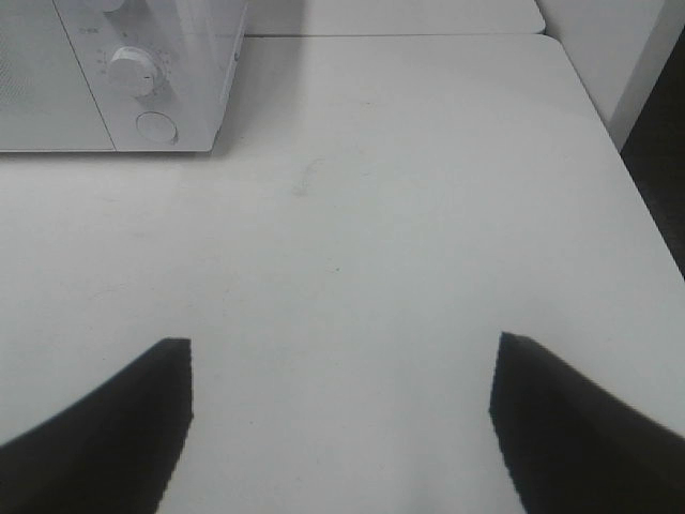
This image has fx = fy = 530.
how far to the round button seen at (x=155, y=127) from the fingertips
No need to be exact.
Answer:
about 17in
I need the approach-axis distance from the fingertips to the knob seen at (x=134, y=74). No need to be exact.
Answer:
about 14in
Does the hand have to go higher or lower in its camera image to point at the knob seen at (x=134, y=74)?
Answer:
up
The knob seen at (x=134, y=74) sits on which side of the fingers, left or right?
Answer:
left
